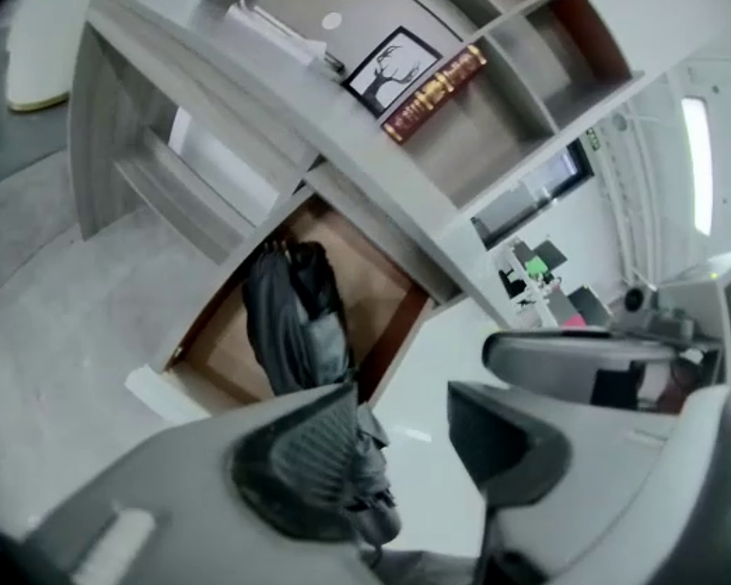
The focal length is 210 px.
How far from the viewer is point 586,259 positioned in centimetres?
278.4

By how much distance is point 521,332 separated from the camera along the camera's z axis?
0.097 metres

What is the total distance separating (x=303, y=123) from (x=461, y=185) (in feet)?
1.707

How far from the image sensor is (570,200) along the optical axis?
90.85 inches

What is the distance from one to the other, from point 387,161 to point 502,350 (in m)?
0.198

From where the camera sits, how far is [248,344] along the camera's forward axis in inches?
8.62

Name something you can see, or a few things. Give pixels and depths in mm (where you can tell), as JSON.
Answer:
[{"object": "drawer", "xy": [374, 282], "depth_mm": 287}, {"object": "dark folded umbrella", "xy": [289, 326]}]

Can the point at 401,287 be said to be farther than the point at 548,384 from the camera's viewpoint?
Yes

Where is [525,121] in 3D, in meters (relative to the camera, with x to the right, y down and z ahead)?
(0.371, -0.416, 0.326)

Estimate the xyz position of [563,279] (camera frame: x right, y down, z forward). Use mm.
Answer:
(3967, -233, 3170)

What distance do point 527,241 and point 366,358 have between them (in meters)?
3.990

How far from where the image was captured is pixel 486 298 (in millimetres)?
180

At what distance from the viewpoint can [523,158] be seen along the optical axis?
32.4cm

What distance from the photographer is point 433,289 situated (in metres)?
0.241

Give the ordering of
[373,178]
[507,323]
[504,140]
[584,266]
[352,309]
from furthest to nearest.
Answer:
[584,266] > [504,140] > [352,309] > [507,323] > [373,178]

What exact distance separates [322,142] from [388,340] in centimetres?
21.7

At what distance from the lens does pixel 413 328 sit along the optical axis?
0.239 meters
